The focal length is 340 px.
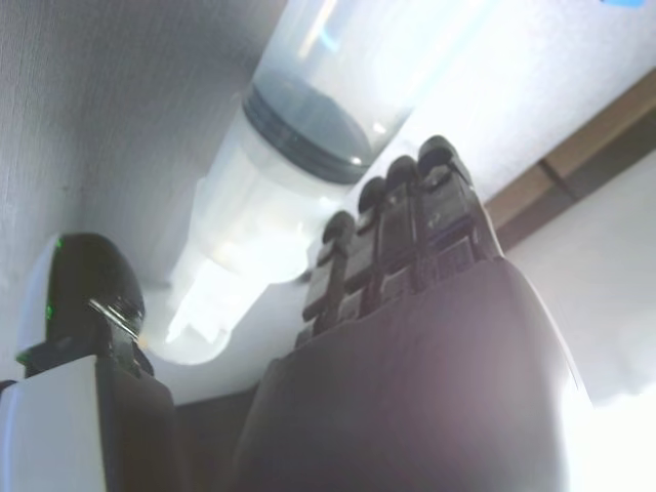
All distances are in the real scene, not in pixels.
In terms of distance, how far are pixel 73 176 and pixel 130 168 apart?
29 mm

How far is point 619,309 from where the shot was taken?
1.459 ft

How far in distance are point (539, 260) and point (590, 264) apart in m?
0.07

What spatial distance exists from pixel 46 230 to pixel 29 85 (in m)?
0.10

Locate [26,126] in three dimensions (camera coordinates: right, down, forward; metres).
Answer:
(-0.155, -0.065, 0.156)

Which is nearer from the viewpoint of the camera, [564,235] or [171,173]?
[171,173]

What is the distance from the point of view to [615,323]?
0.45 meters

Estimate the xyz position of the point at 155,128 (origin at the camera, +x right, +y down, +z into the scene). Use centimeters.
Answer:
(-10.8, -7.3, 18.5)

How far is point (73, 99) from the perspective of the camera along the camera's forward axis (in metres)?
0.16

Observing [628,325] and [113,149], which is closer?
[113,149]

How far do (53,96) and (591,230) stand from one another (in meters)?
0.56

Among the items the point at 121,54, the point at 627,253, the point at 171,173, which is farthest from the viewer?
the point at 627,253

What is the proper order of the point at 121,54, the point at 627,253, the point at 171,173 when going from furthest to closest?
the point at 627,253
the point at 171,173
the point at 121,54

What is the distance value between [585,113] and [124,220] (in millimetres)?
430

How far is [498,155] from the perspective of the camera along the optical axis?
34.2 centimetres

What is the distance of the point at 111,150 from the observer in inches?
7.23

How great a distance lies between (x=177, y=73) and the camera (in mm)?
167

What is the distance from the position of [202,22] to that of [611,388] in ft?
1.95

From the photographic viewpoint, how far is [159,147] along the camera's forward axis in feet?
0.64

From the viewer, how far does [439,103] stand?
250mm

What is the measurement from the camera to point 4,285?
0.23 m

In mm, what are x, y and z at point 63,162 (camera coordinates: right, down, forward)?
(-154, -53, 178)

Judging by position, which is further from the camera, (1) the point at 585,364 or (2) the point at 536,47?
(1) the point at 585,364
